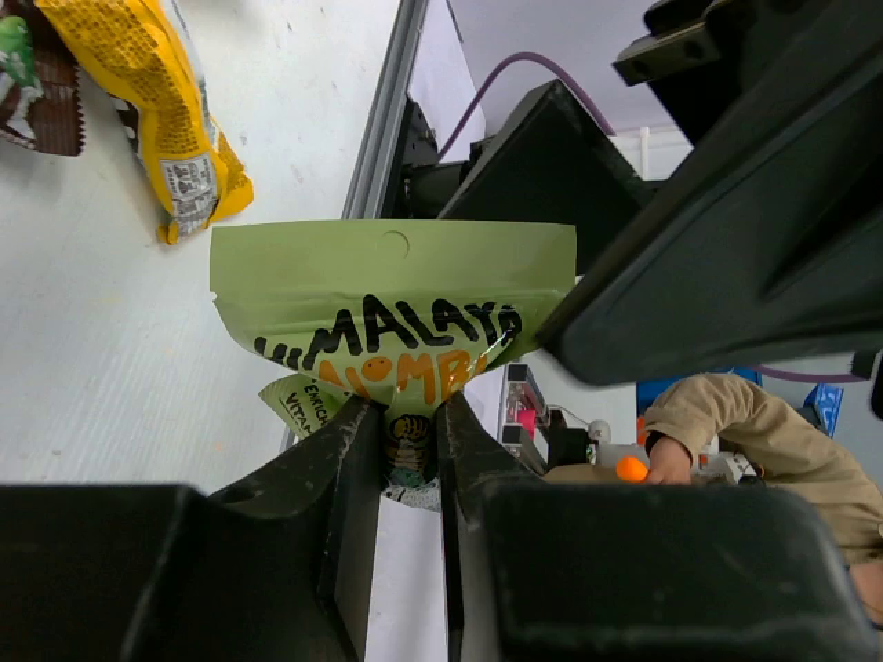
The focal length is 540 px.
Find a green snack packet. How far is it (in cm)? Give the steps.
Pixel: (388, 311)
Opposite edges: (393, 221), (393, 483)
Apparent size = 483 - 221 = 262 px
Real size ≈ 6.5 cm
Distance = focal length · real size / apparent size = 540 · 6.5 / 262 = 13.4 cm
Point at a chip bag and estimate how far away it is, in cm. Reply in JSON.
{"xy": [133, 44], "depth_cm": 19.4}
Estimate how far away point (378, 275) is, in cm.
12.4
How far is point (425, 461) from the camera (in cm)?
13.4
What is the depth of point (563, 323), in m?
0.082
